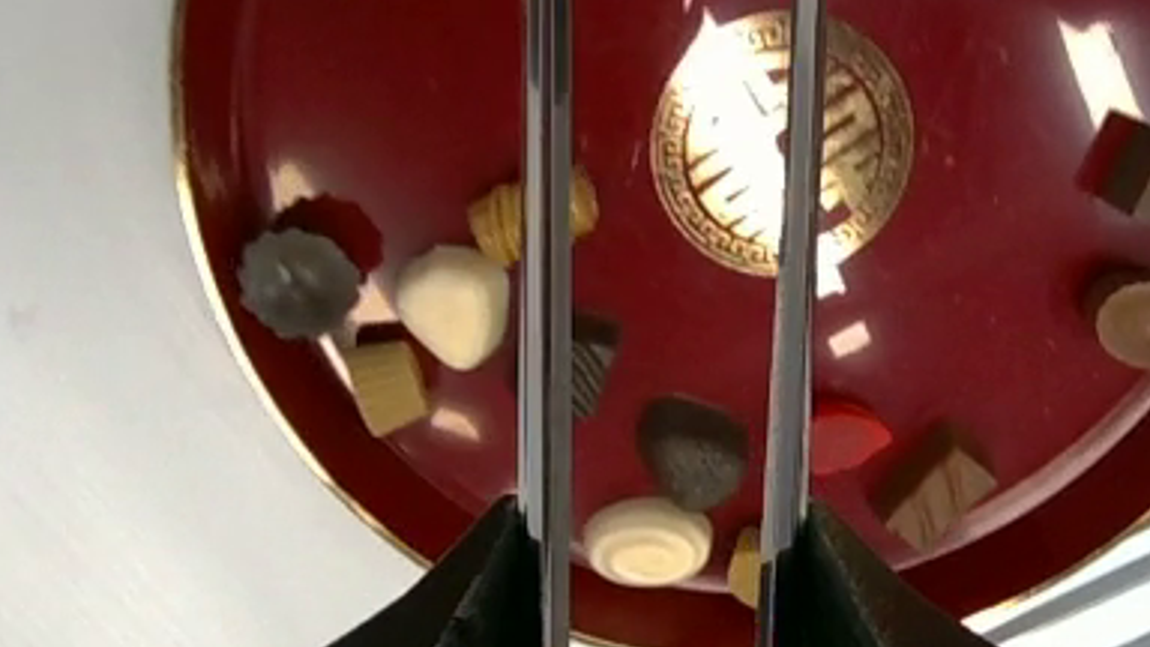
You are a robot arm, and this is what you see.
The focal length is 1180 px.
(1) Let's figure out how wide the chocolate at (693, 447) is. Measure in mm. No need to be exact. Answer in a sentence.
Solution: The chocolate at (693, 447) has a width of 31mm.
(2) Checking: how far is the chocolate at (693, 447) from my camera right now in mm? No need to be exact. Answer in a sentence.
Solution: From the lens, the chocolate at (693, 447) is about 332mm away.
